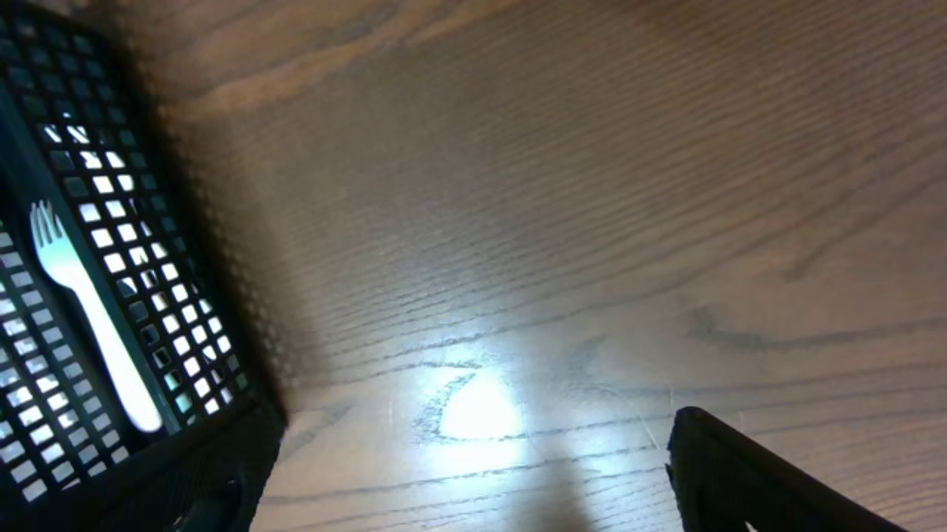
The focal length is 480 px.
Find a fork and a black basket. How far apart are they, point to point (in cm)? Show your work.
Fork: at (61, 263), depth ≈ 28.2 cm
Black basket: at (70, 108), depth ≈ 21.9 cm
Gap in the image plane ≈ 9.2 cm
Depth gap = 28.2 - 21.9 = 6.3 cm
Distance = sqrt(gap in the image plane^2 + depth gap^2) = sqrt(9.2^2 + 6.3^2) = 11.2 cm
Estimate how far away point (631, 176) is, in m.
0.25
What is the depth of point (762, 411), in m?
0.27
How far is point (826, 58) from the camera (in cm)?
22.3
